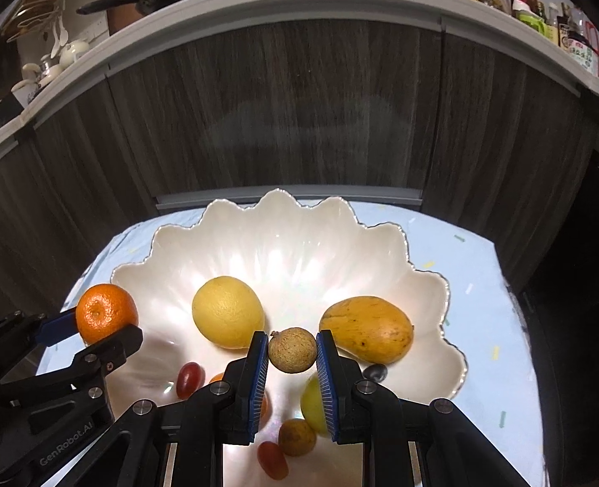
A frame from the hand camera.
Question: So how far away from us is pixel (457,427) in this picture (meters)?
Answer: 0.050 m

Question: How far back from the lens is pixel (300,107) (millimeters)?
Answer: 386 mm

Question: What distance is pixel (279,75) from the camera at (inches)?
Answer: 13.7 in

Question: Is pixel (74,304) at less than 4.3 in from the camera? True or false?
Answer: false

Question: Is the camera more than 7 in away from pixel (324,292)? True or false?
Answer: true

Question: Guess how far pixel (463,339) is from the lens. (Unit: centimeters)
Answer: 19.1 cm

